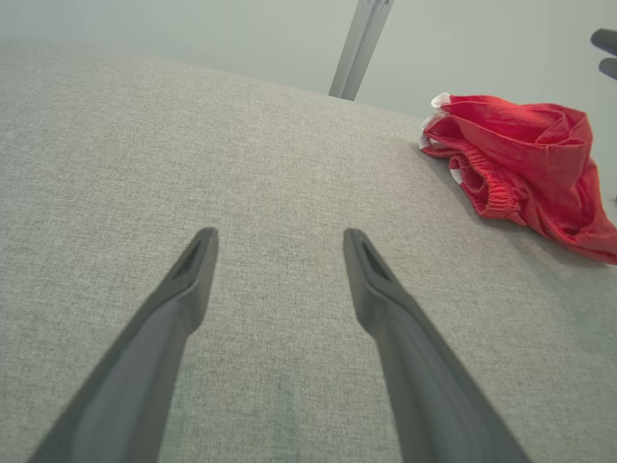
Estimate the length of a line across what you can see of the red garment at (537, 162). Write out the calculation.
Actual span ~ 10.2 cm
Edges: (515, 222), (559, 105)
Apparent span = sqrt((559 - 515)**2 + (222 - 105)**2) = 125 px
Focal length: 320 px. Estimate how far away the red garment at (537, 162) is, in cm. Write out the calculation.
Distance = focal length * actual span / apparent span = 320 * 10.2 / 125 = 26.1 cm
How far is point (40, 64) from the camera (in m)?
0.302
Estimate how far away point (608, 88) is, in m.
0.690
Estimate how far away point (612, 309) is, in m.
0.225
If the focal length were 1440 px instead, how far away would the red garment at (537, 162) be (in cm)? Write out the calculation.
Distance = focal length * actual span / apparent span = 1440 * 10.2 / 125 = 117.5 cm
